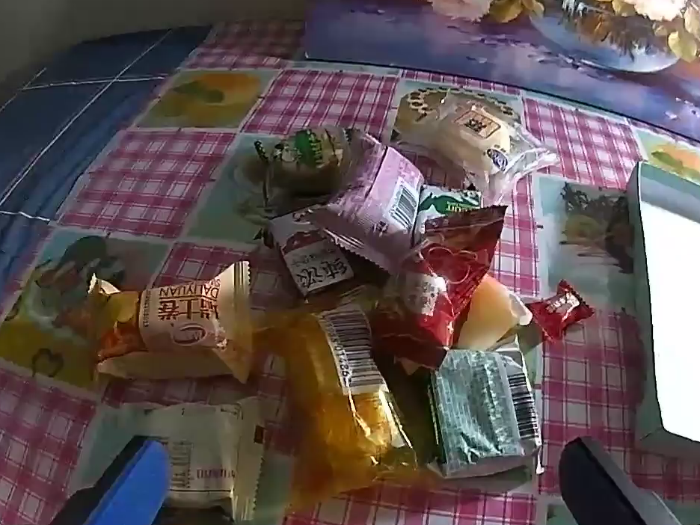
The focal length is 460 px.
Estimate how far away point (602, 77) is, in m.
0.386
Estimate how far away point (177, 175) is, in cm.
34.1
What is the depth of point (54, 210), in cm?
32.4
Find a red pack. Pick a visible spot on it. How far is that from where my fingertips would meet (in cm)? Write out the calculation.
Where the fingertips would meet: pixel (361, 428), depth ≈ 13.1 cm
Red pack: pixel (424, 298), depth ≈ 20.1 cm
Forward = object depth - fingertip depth = 20.1 - 13.1 = 7.0 cm
Right of the fingertips ≈ 2.8 cm
Down from the fingertips ≈ -3.9 cm
Straight-line distance = √(forward² + right² + down²) = √(7.0² + 2.8² + (-3.9)²) = 8.5 cm
